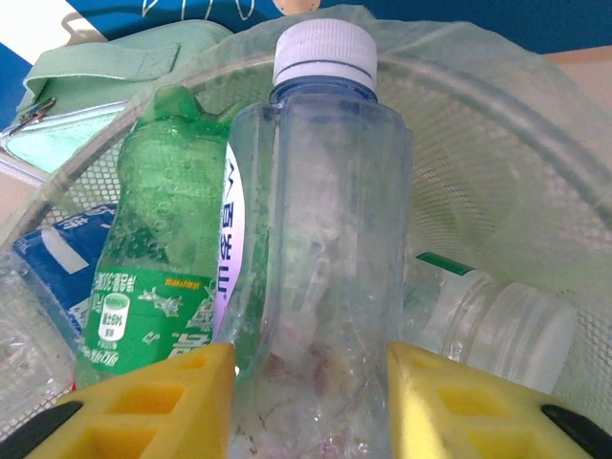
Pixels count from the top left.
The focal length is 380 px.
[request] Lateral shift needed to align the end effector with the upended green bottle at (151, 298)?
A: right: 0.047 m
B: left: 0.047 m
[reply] B
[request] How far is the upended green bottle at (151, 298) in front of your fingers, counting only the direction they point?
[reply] 0.020 m
